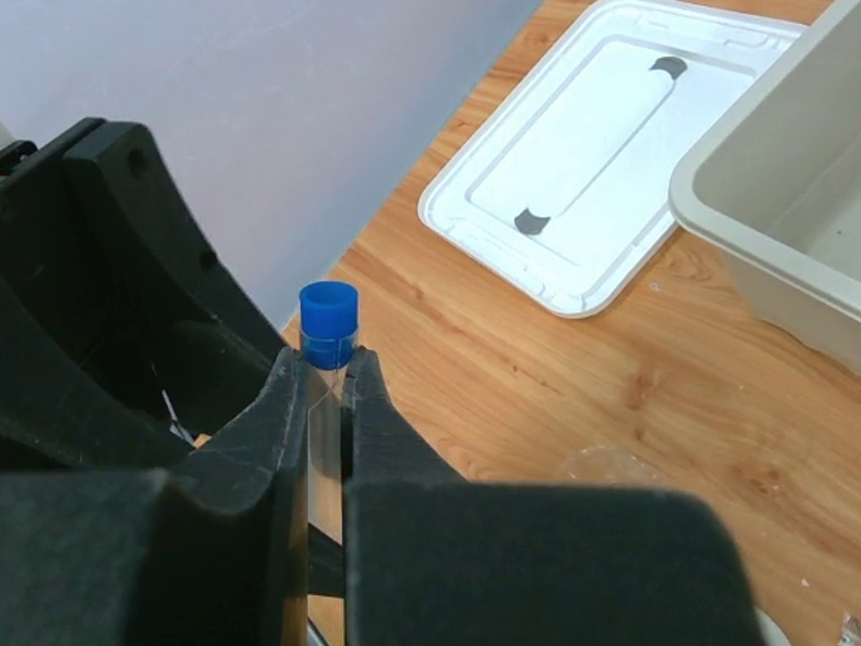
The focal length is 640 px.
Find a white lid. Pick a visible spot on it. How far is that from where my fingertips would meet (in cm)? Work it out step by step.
Where the fingertips would meet: at (334, 369), depth ≈ 14.9 cm
White lid: at (613, 139), depth ≈ 54.7 cm
Ahead = object depth − fingertip depth = 54.7 − 14.9 = 39.8 cm
Right of the fingertips ≈ 22.4 cm
Down from the fingertips ≈ -14.5 cm
Distance = √(ahead² + right² + down²) = √(39.8² + 22.4² + (-14.5)²) = 47.9 cm
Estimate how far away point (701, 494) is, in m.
0.389
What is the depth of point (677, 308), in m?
0.452
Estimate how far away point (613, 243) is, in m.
0.498
